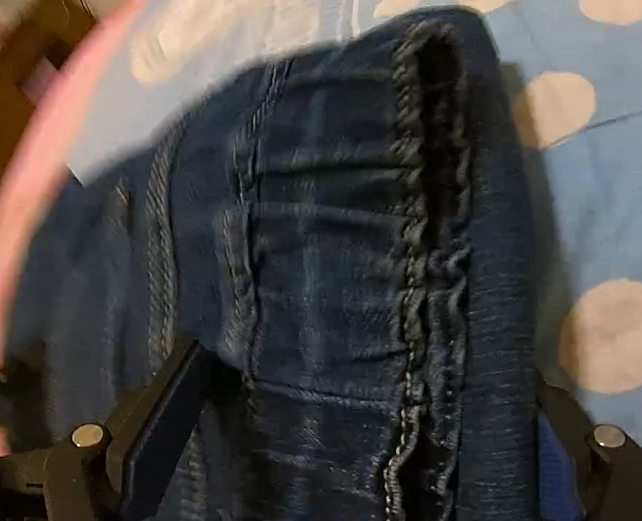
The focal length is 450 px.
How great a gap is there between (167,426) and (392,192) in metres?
0.076

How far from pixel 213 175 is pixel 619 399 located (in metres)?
0.133

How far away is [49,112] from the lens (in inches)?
22.78

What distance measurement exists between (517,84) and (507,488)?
122 mm

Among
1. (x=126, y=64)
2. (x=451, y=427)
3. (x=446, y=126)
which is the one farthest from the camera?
(x=126, y=64)

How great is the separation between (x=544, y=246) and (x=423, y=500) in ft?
0.240

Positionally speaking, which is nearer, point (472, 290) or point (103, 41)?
point (472, 290)

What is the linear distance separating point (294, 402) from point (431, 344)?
0.036 m

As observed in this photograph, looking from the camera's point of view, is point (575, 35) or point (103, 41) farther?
point (103, 41)

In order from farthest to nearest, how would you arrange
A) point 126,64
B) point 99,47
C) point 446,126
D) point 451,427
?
point 99,47 → point 126,64 → point 446,126 → point 451,427

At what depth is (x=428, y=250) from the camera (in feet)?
0.333

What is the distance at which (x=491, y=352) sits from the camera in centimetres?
9.1

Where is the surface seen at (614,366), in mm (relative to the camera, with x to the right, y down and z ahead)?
(70, 27, 89)

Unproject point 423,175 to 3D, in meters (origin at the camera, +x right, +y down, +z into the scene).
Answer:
(0.025, -0.021, 0.106)

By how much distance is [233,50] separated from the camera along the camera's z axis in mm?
281

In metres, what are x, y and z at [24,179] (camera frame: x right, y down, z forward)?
(-0.384, -0.095, 0.476)

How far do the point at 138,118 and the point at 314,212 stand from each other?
268 mm

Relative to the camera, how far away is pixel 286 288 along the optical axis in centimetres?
11.5

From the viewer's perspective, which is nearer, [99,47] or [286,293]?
[286,293]

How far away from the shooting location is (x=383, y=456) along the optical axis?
9.0 centimetres

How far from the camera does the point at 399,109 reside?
0.108m

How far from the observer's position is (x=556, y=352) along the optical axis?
0.100m

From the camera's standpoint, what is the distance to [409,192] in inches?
4.12
